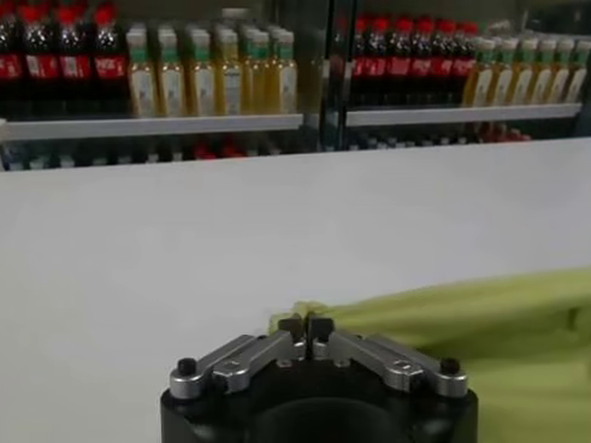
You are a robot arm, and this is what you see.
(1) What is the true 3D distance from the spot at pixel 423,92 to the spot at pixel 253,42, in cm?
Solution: 52.2
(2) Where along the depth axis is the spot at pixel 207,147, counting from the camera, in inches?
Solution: 44.7
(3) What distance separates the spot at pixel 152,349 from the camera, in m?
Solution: 0.246
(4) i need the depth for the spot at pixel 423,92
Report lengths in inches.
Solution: 46.6
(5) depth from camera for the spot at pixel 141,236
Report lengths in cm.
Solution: 36.1
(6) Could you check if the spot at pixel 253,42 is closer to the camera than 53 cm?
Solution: No.
